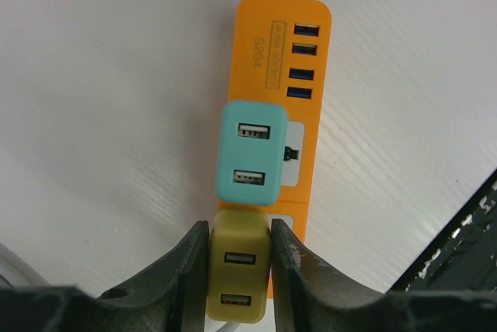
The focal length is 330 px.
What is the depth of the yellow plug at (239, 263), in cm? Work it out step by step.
True span ~ 4.6 cm
Endpoints: (236, 321), (242, 211)
Span in pixels = sqrt((242 - 236)**2 + (321 - 211)**2) = 110 px
Distance = focal length * true span / span in pixels = 330 * 4.6 / 110 = 13.8 cm
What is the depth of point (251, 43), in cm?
16.4
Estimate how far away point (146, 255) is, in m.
0.209
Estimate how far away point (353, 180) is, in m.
0.218
